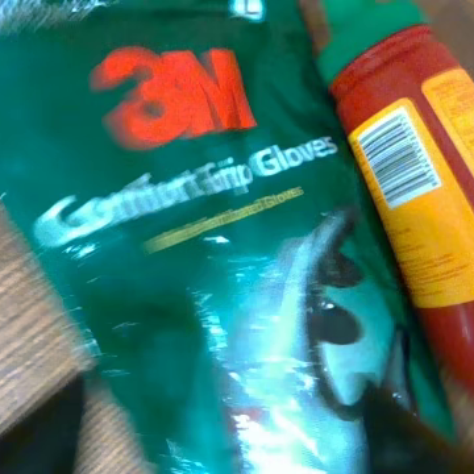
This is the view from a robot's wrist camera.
Could you estimate how far the green packet is from the gripper's fingertips in each direction? Please give signed x, y, z in cm, where the axes are x right, y forward, z up.
(-2.9, 6.3, 8.3)
